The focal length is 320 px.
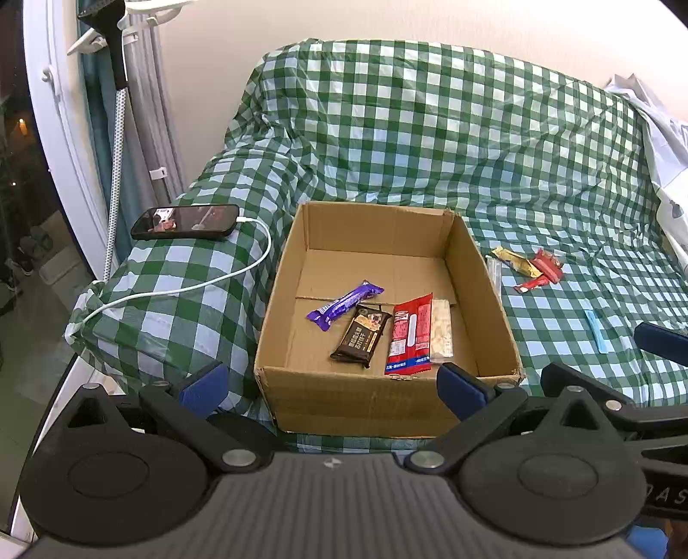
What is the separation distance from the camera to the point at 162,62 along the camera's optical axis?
0.72 m

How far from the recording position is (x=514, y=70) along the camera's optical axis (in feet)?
1.91

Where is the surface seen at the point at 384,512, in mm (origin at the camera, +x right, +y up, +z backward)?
(8, -38, -44)

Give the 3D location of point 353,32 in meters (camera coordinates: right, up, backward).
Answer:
(0.052, 0.697, -0.670)

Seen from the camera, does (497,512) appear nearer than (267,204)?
Yes

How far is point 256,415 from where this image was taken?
1.243ft

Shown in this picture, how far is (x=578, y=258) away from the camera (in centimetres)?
59.8

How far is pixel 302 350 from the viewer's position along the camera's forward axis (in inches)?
16.54

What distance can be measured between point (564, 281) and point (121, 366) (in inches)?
30.76

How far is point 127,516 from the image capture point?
3.5 cm

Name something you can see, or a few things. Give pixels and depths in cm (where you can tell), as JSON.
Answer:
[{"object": "steamer pole", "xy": [115, 142], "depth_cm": 56.1}, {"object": "blue strip", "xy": [597, 326], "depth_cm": 44.9}, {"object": "purple bar", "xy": [344, 304], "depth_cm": 45.7}, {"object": "red packet", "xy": [410, 333], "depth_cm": 41.0}, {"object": "white charging cable", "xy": [194, 287]}, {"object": "black phone", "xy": [186, 222], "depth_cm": 40.3}]

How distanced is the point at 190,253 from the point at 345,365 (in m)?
0.24

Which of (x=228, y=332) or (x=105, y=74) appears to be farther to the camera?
(x=105, y=74)

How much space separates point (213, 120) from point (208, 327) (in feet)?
2.79

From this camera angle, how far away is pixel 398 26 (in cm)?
64.2

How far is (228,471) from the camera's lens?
0.05m

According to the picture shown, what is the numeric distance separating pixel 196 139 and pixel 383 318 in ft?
2.97

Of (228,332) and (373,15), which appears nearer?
(228,332)
